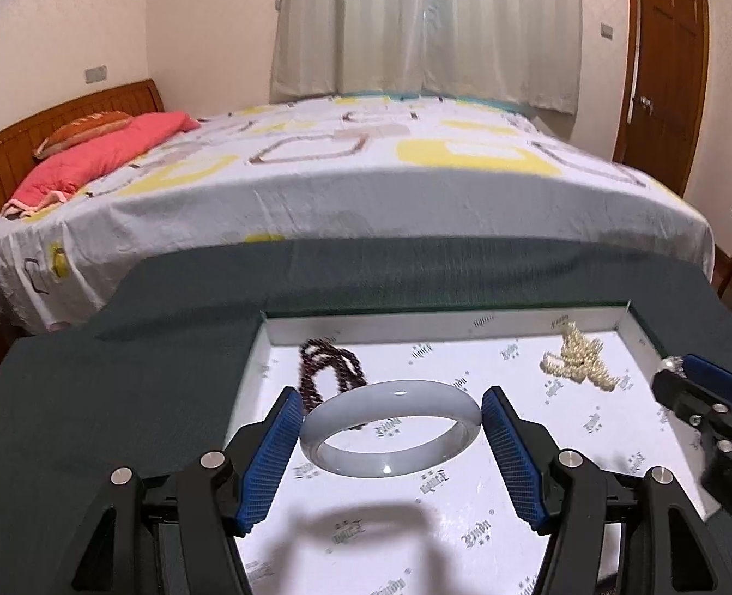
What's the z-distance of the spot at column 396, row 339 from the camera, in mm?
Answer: 267 mm
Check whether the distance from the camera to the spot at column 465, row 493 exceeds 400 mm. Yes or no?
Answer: no
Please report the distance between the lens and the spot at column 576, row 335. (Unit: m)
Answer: 0.242 m
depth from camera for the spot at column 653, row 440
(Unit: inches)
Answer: 6.5 in
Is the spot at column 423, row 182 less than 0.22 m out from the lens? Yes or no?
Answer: no
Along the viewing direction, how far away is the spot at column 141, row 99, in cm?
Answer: 141.5 cm
